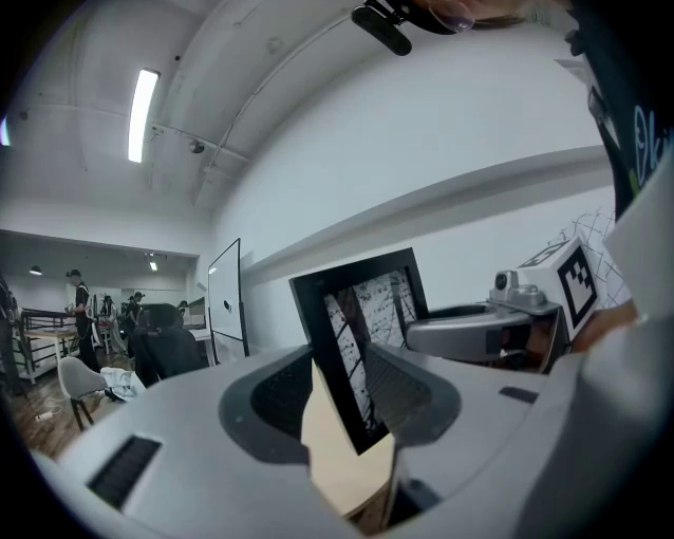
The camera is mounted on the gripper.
- Between the surface at (x=363, y=135) and the surface at (x=225, y=228), which is further from where the shot was taken?
- the surface at (x=225, y=228)
- Which is more close to camera, the surface at (x=220, y=212) or the surface at (x=413, y=219)?
- the surface at (x=413, y=219)
- How far off is the surface at (x=262, y=201) from whoever took this picture? No need to be exact.
- approx. 1.4 m
- Which would the camera see as farther away: the surface at (x=255, y=168) or the surface at (x=305, y=291)?
- the surface at (x=255, y=168)
- How distant is the surface at (x=255, y=168) from the surface at (x=262, y=201)? No need to be exact.
- approx. 0.7 m
